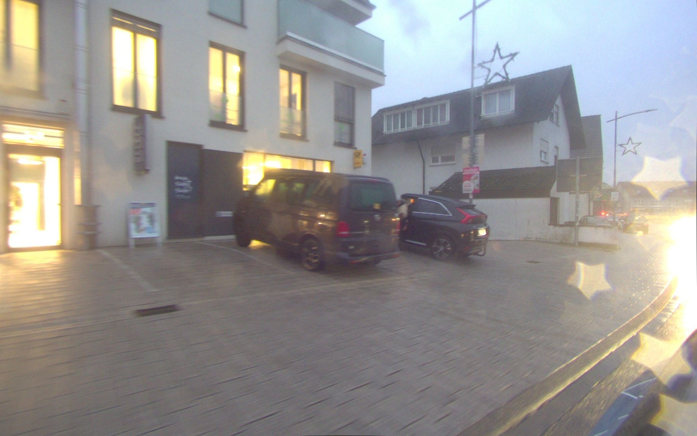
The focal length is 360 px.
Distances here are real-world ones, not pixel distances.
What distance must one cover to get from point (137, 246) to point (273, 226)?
12.8ft

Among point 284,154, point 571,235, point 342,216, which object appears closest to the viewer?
point 342,216

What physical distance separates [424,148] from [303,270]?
67.2 feet

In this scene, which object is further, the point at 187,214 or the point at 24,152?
the point at 187,214

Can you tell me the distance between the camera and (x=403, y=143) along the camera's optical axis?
2690cm

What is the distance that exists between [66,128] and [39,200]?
1710 millimetres

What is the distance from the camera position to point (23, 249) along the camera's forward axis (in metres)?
8.10

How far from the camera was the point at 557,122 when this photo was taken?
79.9 feet

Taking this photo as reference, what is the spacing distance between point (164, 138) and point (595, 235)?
1788 centimetres

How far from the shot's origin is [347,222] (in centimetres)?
670

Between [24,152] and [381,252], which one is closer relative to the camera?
[381,252]

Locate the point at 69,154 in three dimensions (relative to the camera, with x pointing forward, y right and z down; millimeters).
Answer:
(8550, -6506, -1361)

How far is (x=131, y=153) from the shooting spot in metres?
9.41

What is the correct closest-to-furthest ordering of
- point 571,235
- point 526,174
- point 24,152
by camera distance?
point 24,152 → point 571,235 → point 526,174

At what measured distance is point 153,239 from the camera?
383 inches

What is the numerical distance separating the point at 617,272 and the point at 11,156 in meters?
14.8

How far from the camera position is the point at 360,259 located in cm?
686

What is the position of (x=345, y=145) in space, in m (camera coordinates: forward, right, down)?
(14.58, 0.07, -2.65)

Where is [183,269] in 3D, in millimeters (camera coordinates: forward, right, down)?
(6570, -2919, 970)

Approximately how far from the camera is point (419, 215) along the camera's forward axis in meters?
10.0

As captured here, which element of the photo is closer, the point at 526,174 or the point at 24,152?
the point at 24,152

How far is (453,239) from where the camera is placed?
943cm

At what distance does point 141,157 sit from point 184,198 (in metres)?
1.72
